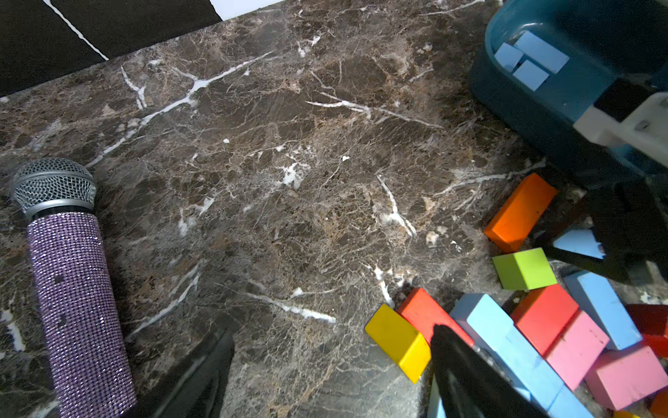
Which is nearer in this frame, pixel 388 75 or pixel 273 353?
pixel 273 353

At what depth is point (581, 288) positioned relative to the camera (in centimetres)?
22.0

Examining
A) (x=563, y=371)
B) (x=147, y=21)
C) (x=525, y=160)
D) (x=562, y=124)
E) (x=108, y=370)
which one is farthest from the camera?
(x=147, y=21)

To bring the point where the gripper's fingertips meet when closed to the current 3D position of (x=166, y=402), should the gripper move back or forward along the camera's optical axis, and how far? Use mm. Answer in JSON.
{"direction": "back", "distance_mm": 35}

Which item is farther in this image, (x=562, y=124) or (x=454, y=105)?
(x=454, y=105)

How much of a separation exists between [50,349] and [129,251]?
7.9 cm

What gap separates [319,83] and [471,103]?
0.20 m

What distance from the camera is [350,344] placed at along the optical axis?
0.673 feet

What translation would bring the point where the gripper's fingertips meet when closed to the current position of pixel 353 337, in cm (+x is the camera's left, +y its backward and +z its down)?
(-2.2, -11.2, 6.1)

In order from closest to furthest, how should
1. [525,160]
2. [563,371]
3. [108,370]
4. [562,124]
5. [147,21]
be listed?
1. [108,370]
2. [563,371]
3. [562,124]
4. [525,160]
5. [147,21]

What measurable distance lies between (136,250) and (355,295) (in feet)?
0.69

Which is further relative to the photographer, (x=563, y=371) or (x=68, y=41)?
(x=68, y=41)

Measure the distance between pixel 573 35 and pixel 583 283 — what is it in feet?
0.97

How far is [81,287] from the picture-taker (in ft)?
0.58

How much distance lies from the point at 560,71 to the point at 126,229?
555 mm

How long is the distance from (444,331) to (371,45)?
1.126ft

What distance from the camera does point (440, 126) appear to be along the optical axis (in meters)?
0.29

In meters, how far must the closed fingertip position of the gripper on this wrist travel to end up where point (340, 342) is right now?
0.13

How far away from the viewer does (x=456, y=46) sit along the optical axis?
33.3cm

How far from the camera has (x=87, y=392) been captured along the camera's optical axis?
15.7 centimetres

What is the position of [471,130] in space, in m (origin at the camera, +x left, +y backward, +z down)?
(-0.177, -0.288, -0.083)

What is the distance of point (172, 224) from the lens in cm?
23.1

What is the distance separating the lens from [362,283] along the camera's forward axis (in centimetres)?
22.2

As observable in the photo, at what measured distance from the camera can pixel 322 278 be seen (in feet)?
0.73

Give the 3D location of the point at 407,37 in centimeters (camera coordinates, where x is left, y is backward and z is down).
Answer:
(-11.4, -33.4, -21.9)

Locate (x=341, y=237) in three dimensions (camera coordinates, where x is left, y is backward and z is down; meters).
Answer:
(-0.013, -0.235, 0.033)

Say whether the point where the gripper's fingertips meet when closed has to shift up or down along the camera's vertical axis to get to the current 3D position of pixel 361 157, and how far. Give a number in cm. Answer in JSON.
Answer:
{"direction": "up", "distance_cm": 9.8}
